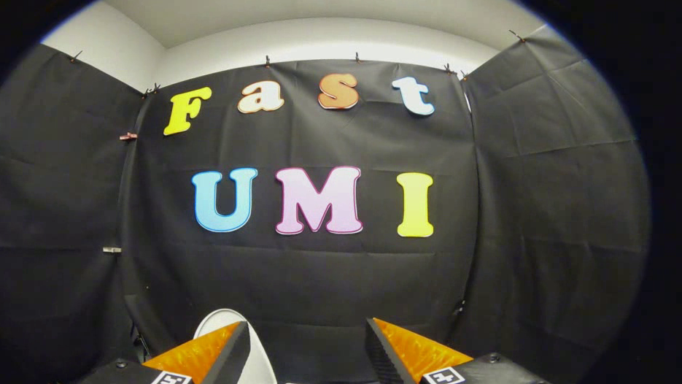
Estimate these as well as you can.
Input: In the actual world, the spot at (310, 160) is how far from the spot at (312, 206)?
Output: Roughly 230 mm.
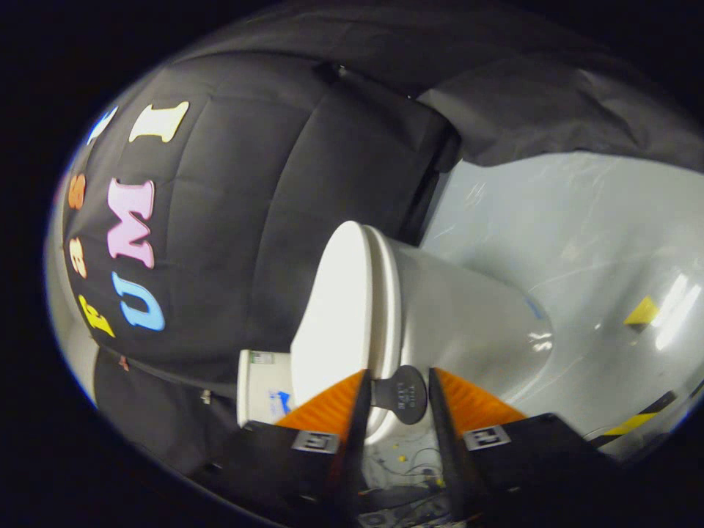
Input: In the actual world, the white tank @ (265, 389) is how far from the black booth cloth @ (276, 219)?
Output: Roughly 552 mm.
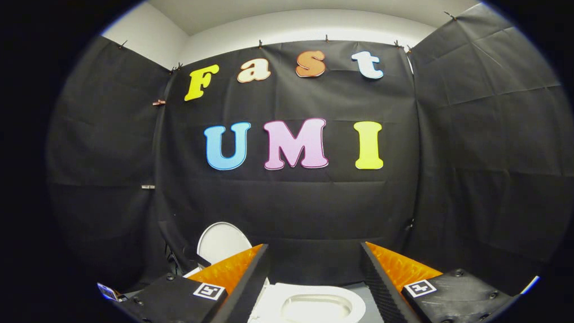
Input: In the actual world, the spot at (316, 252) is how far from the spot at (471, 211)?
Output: Roughly 885 mm.
